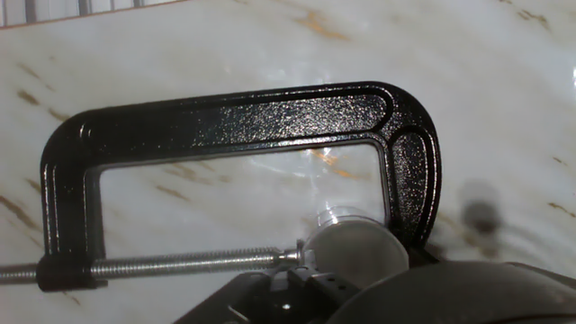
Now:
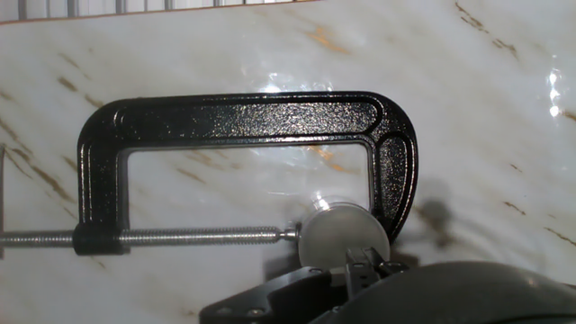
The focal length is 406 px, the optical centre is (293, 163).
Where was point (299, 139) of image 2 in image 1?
[295, 142]
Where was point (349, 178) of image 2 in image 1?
[359, 185]
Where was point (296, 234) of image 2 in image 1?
[298, 255]
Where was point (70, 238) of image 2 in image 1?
[34, 273]
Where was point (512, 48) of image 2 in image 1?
[542, 18]
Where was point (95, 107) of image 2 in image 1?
[60, 121]
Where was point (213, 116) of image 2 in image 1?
[194, 122]
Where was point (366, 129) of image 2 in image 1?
[375, 125]
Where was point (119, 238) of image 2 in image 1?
[90, 271]
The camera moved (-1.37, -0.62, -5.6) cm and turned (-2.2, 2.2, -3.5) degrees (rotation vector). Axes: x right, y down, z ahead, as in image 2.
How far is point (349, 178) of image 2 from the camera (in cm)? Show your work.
Match in image 1: (359, 185)
Lens distortion: small
Corrected for the turn = (359, 185) rotated by (2.2, -2.2, 3.5) degrees = (342, 173)
Shift in x = 342 - 349 = -7 px, too small to triangulate
Depth by eye: about 37.1 cm
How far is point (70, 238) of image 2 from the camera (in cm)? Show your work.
Match in image 1: (34, 273)
Lens distortion: small
Corrected for the turn = (34, 273) rotated by (2.2, -2.2, 3.5) degrees = (8, 242)
Shift in x = 8 - 70 = -62 px
Pixels from centre = 8 - 293 = -285 px
Depth = (focal length * move right - pixels from centre * move ahead) / shift = (406 * (-1.37) - (-285) * (-5.6)) / (-62) = (-556.22 - 1596) / (-62) = -2152.22 / (-62) = 34.7 cm
